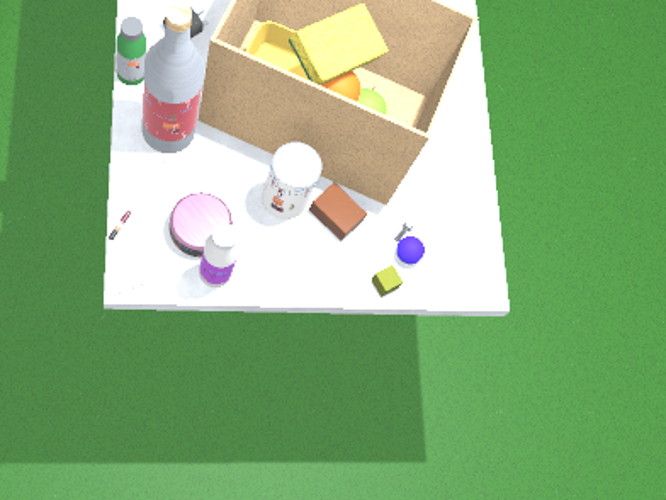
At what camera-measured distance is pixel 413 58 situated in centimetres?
144.9

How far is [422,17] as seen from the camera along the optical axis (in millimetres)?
1359

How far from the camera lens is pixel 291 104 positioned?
1.300 meters

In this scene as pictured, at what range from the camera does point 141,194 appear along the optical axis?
137.5 centimetres

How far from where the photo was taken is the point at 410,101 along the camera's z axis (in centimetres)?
151.4

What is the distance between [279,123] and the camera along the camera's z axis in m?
1.355

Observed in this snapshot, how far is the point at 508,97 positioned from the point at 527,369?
0.638 metres

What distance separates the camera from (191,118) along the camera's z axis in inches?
52.63

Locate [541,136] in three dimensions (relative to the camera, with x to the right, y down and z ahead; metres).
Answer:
(0.475, -0.259, 2.295)

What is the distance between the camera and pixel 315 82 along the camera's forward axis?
1291 millimetres

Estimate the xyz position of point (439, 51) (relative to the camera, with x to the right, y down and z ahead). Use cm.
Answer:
(15.0, -28.1, 141.2)
